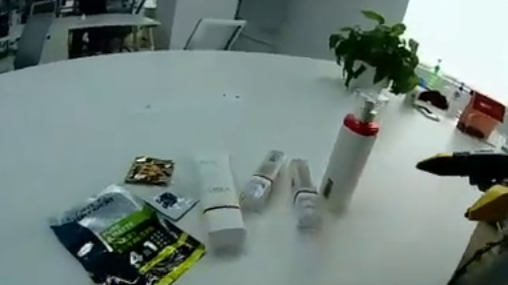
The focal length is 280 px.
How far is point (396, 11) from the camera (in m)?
2.217
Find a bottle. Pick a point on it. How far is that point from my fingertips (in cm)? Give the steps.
Where the fingertips would meet: at (291, 282), depth ≈ 12.4 cm
Bottle: at (358, 135), depth ≈ 33.2 cm
Forward = object depth - fingertip depth = 33.2 - 12.4 = 20.8 cm
Right of the fingertips ≈ 7.5 cm
Down from the fingertips ≈ -9.7 cm
Total distance = √(forward² + right² + down²) = √(20.8² + 7.5² + (-9.7)²) = 24.1 cm
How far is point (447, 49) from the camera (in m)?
2.078
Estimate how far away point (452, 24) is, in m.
1.962
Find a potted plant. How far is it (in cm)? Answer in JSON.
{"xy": [375, 57], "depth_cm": 93.6}
